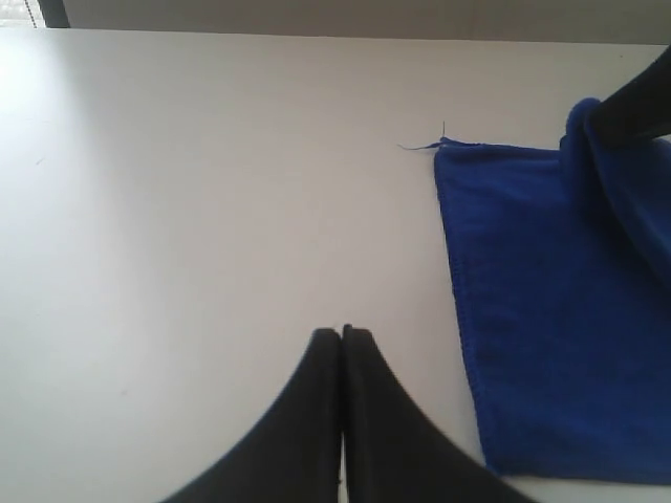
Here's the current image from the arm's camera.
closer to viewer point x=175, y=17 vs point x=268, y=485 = point x=268, y=485
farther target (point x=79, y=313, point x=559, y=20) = point x=559, y=20
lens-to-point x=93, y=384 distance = 259 mm
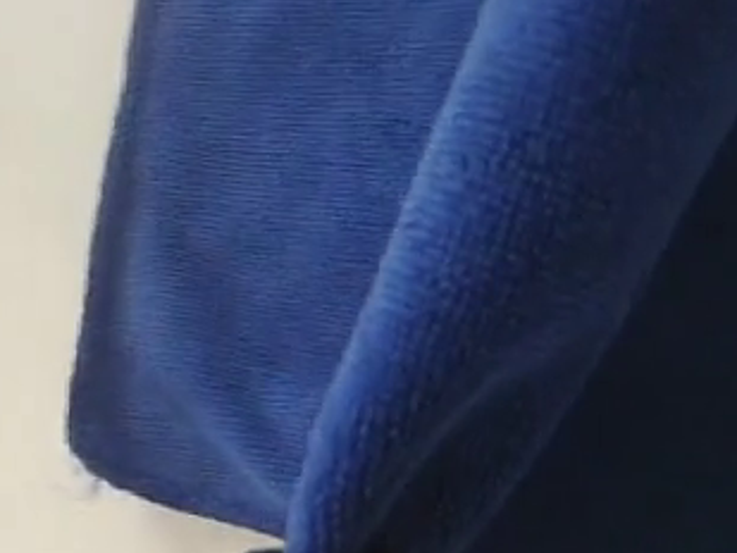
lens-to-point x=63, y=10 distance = 268 mm
